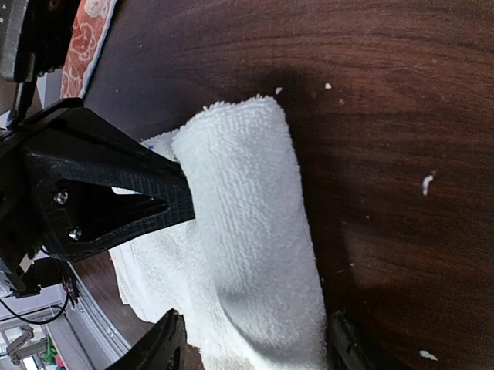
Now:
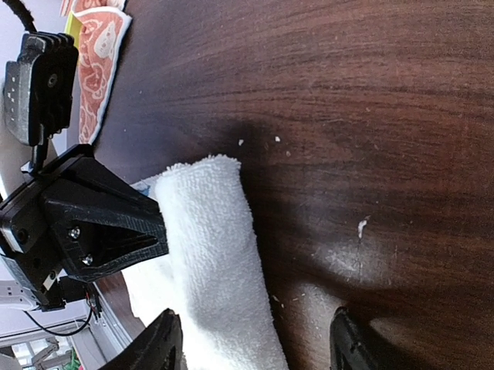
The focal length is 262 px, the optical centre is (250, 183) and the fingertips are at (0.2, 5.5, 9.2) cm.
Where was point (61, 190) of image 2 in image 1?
[48, 140]
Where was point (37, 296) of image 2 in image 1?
[12, 280]
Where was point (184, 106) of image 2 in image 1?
[200, 55]
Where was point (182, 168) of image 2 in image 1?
[227, 107]
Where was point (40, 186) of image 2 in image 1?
[22, 137]
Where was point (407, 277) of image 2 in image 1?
[473, 237]
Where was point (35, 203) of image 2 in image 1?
[15, 155]
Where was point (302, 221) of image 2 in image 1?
[356, 178]
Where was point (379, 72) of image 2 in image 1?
[444, 26]
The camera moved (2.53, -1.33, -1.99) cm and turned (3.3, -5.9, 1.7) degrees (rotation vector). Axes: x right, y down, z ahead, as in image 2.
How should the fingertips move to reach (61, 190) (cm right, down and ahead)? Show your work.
Same point in image 1: (48, 140)
Lens distortion: too large to triangulate
Depth ≈ 11.3 cm
Right of the camera ≈ -10.0 cm
Down from the camera ≈ 0.3 cm
From the fingertips = (right, down, depth) − fingertips = (-10.0, 0.3, 11.3) − (0.2, 5.5, 9.2) = (-10.2, -5.2, 2.1) cm
Between the fingers? no
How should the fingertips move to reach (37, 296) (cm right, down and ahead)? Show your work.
Same point in image 1: (12, 280)
Lens distortion: too large to triangulate
Depth ≈ 10.9 cm
Right of the camera ≈ -12.7 cm
Down from the camera ≈ 6.7 cm
From the fingertips = (right, down, depth) − fingertips = (-12.7, 6.7, 10.9) − (0.2, 5.5, 9.2) = (-12.9, 1.2, 1.7) cm
Between the fingers? no
